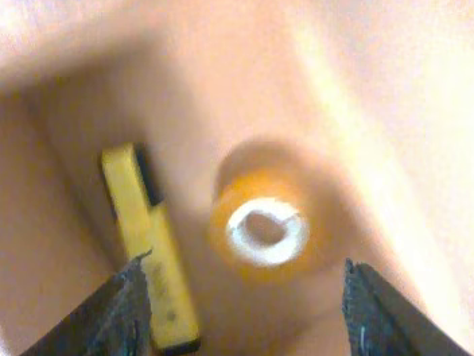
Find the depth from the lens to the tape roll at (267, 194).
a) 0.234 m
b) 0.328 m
a)
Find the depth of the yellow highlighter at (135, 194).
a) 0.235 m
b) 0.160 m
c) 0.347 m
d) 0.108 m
a)
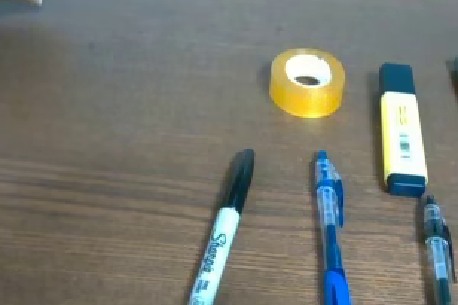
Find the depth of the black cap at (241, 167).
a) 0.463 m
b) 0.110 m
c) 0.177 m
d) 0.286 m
d)
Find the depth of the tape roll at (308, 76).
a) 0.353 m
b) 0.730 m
a)
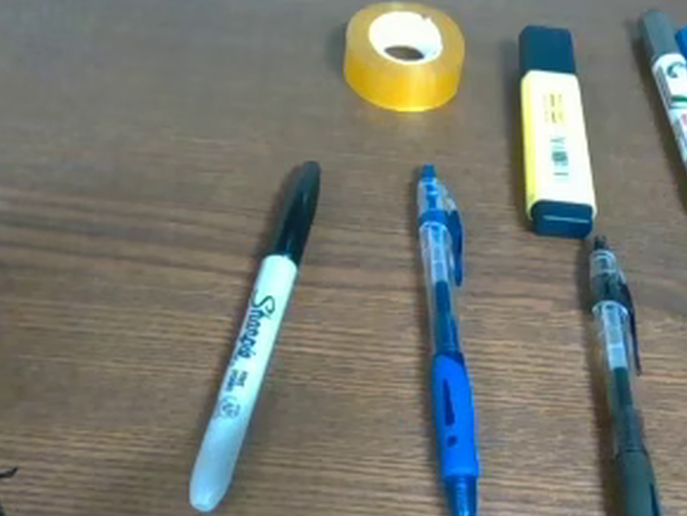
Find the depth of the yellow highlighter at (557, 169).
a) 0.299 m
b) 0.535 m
a)
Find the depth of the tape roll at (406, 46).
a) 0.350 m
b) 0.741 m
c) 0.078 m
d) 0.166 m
a)
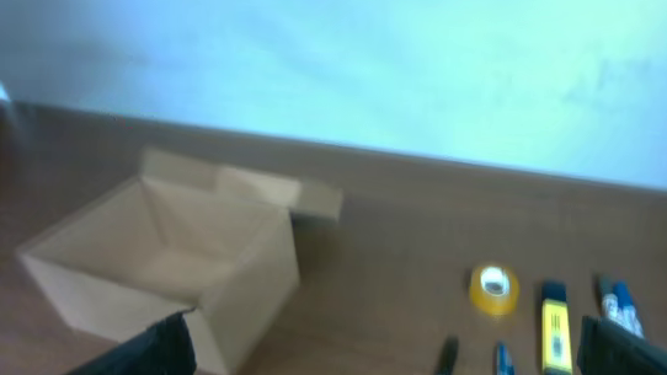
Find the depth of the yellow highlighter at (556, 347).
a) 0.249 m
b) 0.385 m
b)
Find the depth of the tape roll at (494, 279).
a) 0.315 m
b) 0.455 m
b)
